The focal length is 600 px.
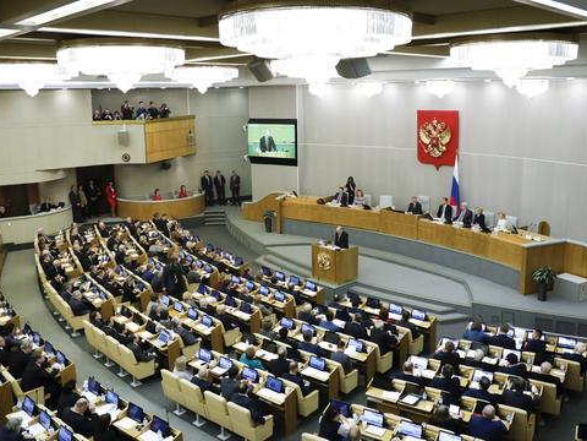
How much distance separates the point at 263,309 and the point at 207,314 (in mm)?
1238

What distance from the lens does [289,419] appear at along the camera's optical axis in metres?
9.53

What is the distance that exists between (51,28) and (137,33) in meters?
0.99

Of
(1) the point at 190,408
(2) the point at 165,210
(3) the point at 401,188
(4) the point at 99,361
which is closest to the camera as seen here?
(1) the point at 190,408

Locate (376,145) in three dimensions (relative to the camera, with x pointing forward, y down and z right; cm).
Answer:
(2073, -262, 288)

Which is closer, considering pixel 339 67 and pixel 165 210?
pixel 339 67

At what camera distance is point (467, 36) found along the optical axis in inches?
371

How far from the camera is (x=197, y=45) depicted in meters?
10.8

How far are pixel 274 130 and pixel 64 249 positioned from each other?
352 inches

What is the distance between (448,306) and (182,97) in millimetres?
16547

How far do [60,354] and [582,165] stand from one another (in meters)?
12.7

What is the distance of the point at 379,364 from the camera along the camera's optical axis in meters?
11.2

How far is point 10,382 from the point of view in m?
9.86

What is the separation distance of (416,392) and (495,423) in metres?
1.54

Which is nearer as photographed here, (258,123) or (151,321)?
(151,321)

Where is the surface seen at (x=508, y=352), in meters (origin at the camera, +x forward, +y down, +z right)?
(10.62, 2.37, 3.87)

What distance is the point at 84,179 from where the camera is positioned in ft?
84.2

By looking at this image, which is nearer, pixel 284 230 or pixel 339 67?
pixel 339 67

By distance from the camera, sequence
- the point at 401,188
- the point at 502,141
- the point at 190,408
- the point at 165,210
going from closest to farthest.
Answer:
the point at 190,408 < the point at 502,141 < the point at 401,188 < the point at 165,210

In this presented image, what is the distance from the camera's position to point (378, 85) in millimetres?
19049

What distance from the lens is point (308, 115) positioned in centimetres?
2259

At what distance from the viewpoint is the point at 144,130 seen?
23320mm

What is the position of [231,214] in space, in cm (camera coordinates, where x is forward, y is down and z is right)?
(2452, -23, -251)
